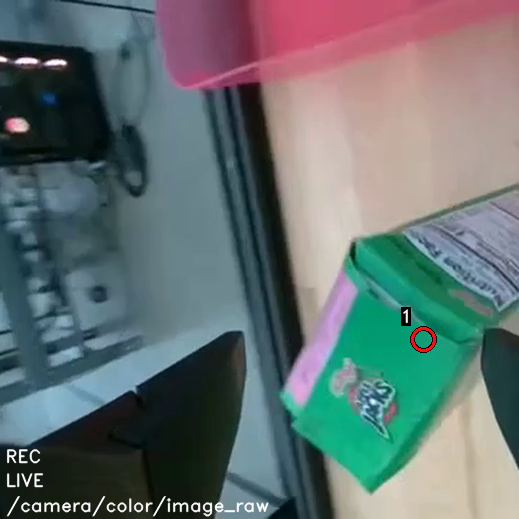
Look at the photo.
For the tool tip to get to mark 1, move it 14 mm right, 3 mm up and 2 mm back.
